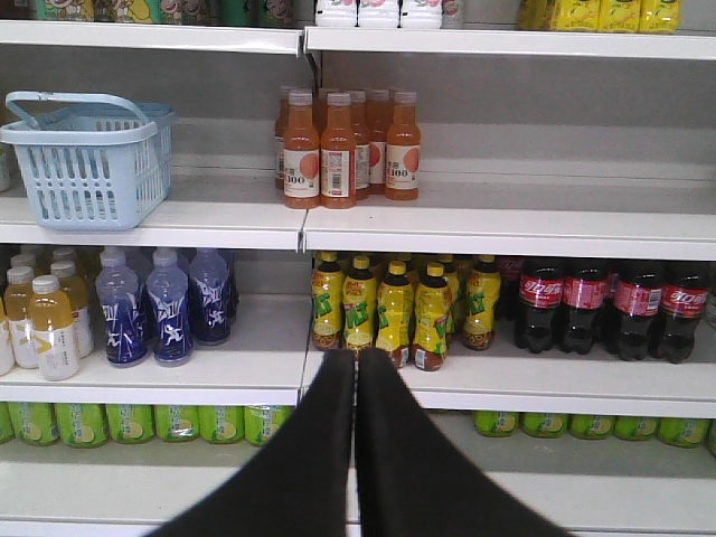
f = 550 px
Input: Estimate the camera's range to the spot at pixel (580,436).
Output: That's 124.5cm.
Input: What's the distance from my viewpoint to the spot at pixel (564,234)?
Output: Roughly 89.0cm.
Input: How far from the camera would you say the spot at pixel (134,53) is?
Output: It's about 109.6cm away.
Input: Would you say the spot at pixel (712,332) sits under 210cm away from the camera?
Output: Yep.
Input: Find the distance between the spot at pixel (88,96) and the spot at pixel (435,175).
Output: About 69.0cm apart.
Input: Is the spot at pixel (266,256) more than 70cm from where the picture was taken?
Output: Yep.
